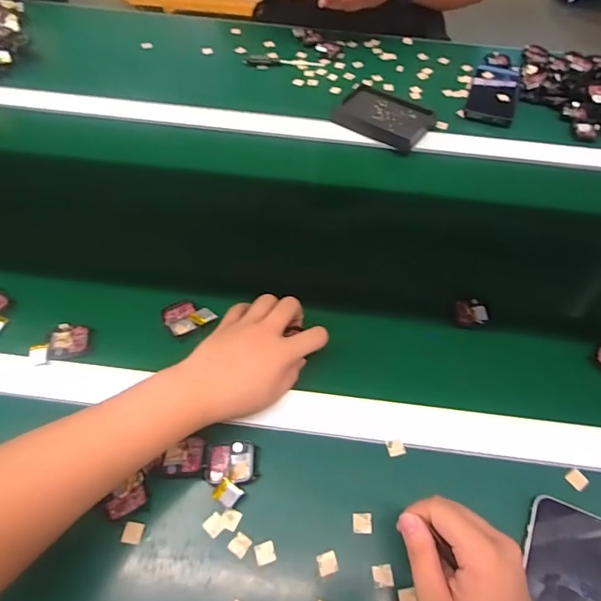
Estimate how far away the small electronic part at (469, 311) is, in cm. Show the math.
Opposite edges: (454, 313), (489, 313)
Real size parallel to the image plane ≈ 3.9 cm
Size in pixels = 489 − 454 = 35 px
Focal length ≈ 450 px
Depth = focal length × real size / size in pixels = 450 × 3.9 / 35 = 50.1 cm
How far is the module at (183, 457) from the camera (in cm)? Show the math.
Opposite edges: (162, 457), (205, 457)
Real size parallel to the image plane ≈ 3.7 cm
Size in pixels = 205 − 162 = 43 px
Depth = focal length × real size / size in pixels = 450 × 3.7 / 43 = 38.7 cm
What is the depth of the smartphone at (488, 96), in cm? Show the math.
Opposite edges: (498, 66), (486, 124)
Real size parallel to the image plane ≈ 9.8 cm
Size in pixels = √((498 − 486)² + (124 − 66)²) = 59 px
Depth = focal length × real size / size in pixels = 450 × 9.8 / 59 = 74.7 cm
